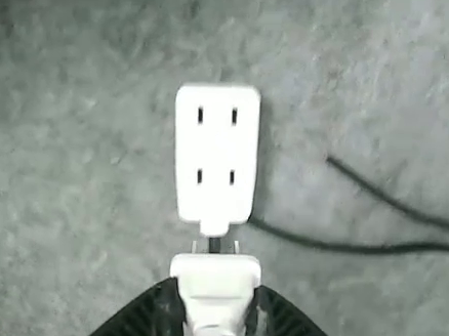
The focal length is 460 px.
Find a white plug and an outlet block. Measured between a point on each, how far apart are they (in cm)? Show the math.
White plug: pixel (216, 278), depth ≈ 12.5 cm
Outlet block: pixel (218, 153), depth ≈ 16.3 cm
Gap in the image plane ≈ 4.0 cm
Depth gap = 16.3 − 12.5 = 3.8 cm
Total distance = √(gap in the image plane² + depth gap²) = √(4.0² + 3.8²) = 5.5 cm
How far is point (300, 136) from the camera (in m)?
0.182
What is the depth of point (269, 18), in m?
0.164
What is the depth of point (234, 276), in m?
0.124
